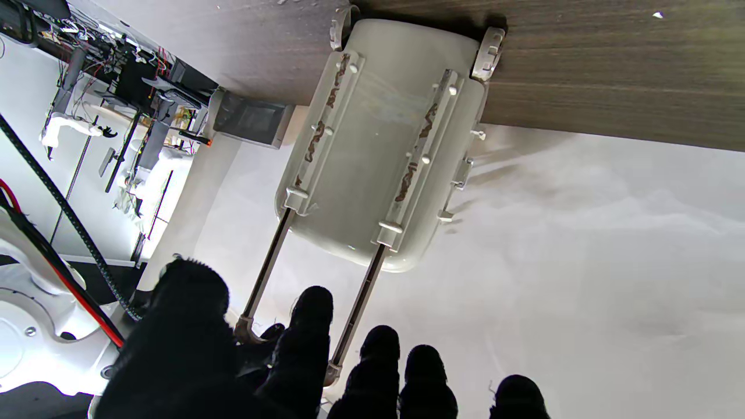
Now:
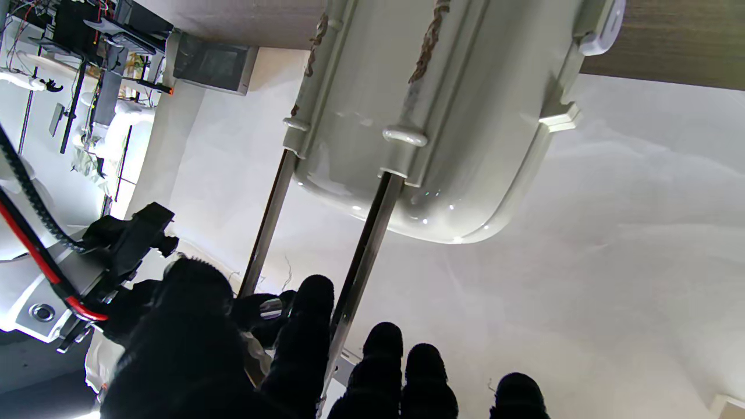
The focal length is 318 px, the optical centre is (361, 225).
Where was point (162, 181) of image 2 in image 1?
[190, 226]
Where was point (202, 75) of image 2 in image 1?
[240, 129]
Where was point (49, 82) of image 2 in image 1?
[106, 129]
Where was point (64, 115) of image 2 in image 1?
[114, 158]
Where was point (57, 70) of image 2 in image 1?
[115, 119]
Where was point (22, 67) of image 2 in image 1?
[85, 115]
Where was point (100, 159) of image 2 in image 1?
[139, 200]
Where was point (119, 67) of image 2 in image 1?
[168, 118]
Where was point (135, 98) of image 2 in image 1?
[179, 145]
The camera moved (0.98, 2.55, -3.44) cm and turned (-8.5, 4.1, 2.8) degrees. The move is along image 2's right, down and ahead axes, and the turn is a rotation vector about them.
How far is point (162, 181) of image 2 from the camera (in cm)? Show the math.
Match in image 1: (190, 226)
Lens distortion: small
Corrected for the turn = (190, 226) rotated by (8.5, -4.1, -2.8) degrees = (157, 187)
Disparity in y = 187 - 181 = 6 px, too small to triangulate
Estimated depth: about 93.9 cm
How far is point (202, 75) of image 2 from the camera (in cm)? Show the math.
Match in image 1: (240, 129)
Lens distortion: small
Corrected for the turn = (240, 129) rotated by (8.5, -4.1, -2.8) degrees = (199, 78)
Disparity in x = 199 - 202 = -3 px, too small to triangulate
Estimated depth: about 89.9 cm
